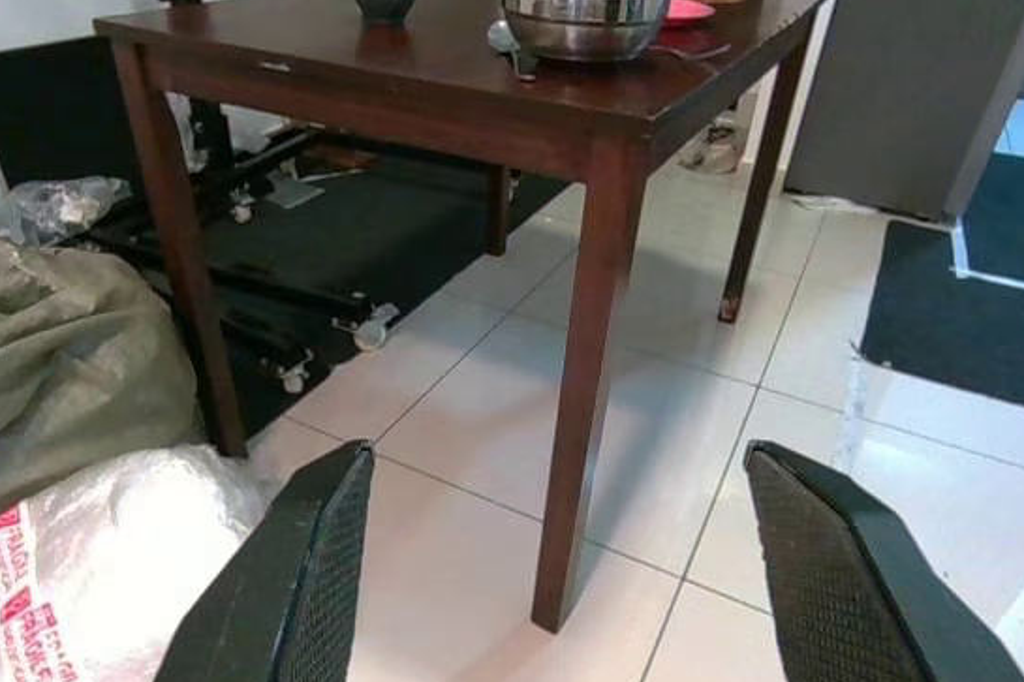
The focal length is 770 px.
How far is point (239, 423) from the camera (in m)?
1.171
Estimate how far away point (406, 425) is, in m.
1.301
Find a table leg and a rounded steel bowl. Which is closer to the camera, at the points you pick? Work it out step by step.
Table leg: at (156, 136), depth ≈ 91.8 cm
Rounded steel bowl: at (560, 17), depth ≈ 69.3 cm
Comparison: 69.3 < 91.8
Closer to the camera: rounded steel bowl
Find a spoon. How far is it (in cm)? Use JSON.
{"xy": [502, 42], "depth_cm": 78.9}
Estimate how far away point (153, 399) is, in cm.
92.9
